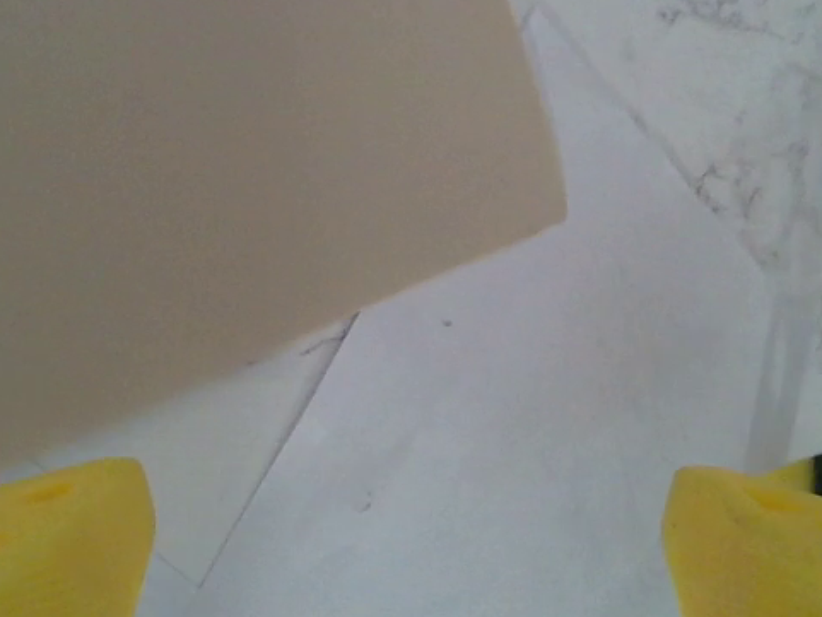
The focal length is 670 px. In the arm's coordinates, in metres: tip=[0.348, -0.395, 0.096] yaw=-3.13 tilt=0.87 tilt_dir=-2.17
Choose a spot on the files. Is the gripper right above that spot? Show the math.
Files: pixel (217, 122)
Going straight down, the gripper lands at: (225, 455)
Error right in the image ≈ -0.007 m
Error up in the image ≈ 0.082 m
Image right, in the arm's axes = (cos(yaw), sin(yaw)) = (cos(-3.13), sin(-3.13)) = (-1.000, -0.012)
Image up, in the arm's axes = (-sin(yaw), cos(yaw)) = (0.012, -1.000)
Move = error right · image right + error up · image up = -0.007 · (-1.000, -0.012) + 0.082 · (0.012, -1.000) = (0.008, -0.082) m
Target = tip + move = (0.348, -0.395) + (0.008, -0.082) = (0.356, -0.477) m
Distance to move = √(0.008² + (-0.082)²) = 0.082 m
Lined up (within 0.02 m)? 0.082 ≥ 0.02, so no
